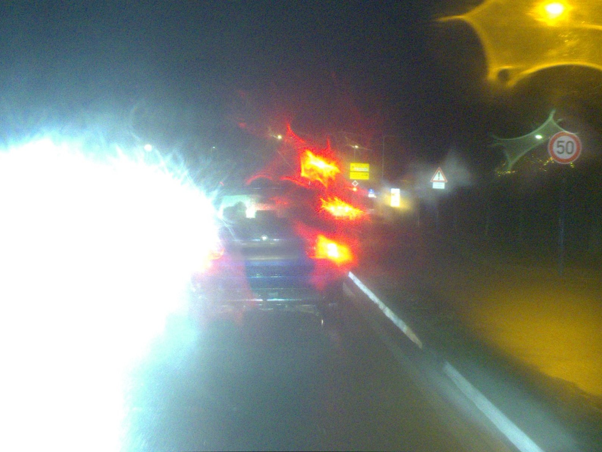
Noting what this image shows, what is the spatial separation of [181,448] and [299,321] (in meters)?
5.89

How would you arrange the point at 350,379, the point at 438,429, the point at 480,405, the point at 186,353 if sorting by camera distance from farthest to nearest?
the point at 186,353, the point at 350,379, the point at 480,405, the point at 438,429

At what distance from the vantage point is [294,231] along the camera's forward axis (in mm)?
13785

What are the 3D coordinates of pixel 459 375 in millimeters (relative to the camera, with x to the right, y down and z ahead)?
(1346, 1261, 10973)

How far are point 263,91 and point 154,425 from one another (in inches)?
237

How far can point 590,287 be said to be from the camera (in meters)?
21.3

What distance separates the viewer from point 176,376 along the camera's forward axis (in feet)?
37.2

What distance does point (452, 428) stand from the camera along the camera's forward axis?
8.78 m

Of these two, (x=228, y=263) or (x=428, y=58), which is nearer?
(x=228, y=263)

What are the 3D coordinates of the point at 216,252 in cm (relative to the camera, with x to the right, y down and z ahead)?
(-91, 28, 1380)

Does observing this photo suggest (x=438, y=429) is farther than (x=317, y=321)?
No

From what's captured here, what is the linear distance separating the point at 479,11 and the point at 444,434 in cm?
1643

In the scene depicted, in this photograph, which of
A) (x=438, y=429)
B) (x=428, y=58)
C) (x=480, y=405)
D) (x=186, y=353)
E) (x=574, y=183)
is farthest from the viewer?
(x=428, y=58)

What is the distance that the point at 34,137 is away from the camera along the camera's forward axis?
44418mm

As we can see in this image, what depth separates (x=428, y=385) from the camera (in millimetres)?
10686

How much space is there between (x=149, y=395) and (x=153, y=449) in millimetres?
2158

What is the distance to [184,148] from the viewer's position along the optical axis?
13866mm

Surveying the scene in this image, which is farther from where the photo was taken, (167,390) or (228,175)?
(228,175)

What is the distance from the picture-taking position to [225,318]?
14.1 meters

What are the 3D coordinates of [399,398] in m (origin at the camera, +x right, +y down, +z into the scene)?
(0.77, 1.34, 10.12)

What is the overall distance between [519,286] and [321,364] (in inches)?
421

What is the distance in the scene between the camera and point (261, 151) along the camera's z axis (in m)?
13.7

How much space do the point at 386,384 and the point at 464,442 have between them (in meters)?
2.43
